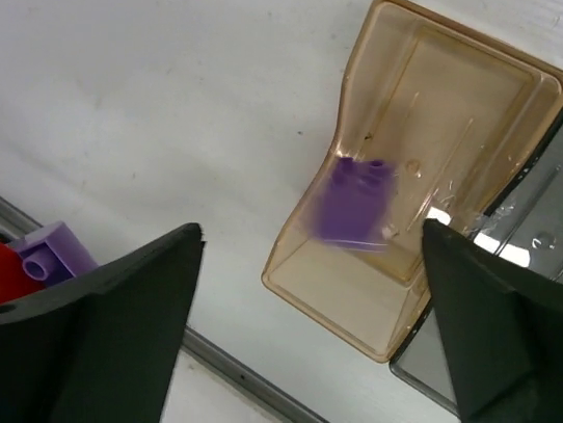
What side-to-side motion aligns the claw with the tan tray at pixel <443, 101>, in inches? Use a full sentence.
The side offset from the fingertips to the tan tray at pixel <443, 101> works out to 2.7 in to the right.
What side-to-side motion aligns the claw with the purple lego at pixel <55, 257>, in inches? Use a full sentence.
The side offset from the fingertips to the purple lego at pixel <55, 257> works out to 4.8 in to the left.
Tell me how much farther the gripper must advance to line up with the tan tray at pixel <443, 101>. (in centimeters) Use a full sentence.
In the gripper's forward direction, the gap from the tips to the tan tray at pixel <443, 101> measures 9.1 cm.
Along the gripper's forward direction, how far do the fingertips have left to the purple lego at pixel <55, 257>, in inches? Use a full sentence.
The along-axis distance from the fingertips to the purple lego at pixel <55, 257> works out to 0.5 in.
